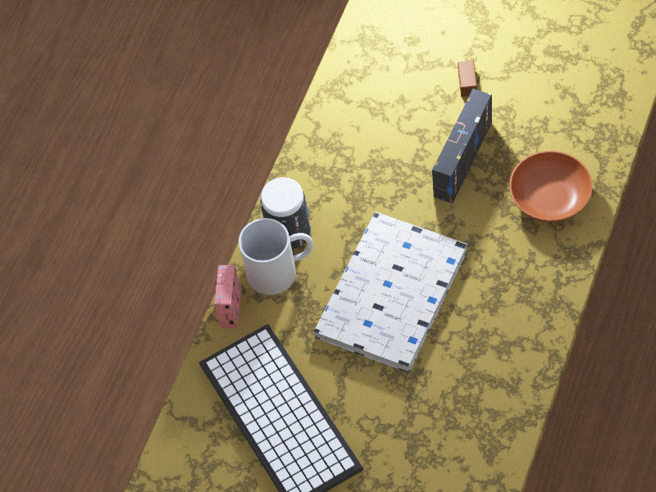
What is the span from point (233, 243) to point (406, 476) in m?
1.237

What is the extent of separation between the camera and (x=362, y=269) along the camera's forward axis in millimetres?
2838

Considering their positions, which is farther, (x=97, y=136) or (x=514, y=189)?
(x=97, y=136)

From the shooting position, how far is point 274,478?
267.4cm

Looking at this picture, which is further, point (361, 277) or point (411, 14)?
point (411, 14)

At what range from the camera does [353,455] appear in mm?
2682

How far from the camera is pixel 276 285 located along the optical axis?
9.289 ft

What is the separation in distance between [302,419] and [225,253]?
1125 mm

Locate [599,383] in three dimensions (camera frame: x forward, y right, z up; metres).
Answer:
(3.564, 0.564, -0.285)

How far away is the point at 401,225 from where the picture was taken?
113.16 inches

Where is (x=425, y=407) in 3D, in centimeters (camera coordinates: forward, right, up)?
(272.8, 15.4, -25.7)

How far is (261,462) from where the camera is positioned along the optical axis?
2.690 m

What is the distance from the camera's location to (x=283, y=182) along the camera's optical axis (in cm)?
282.1

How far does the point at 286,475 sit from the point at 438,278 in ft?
1.366

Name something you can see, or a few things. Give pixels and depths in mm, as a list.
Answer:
- mug [270,255]: 2888 mm
- book [391,292]: 2812 mm

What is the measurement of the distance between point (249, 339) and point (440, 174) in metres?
0.418

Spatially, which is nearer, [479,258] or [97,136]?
[479,258]

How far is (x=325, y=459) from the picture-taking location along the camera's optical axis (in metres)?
2.679
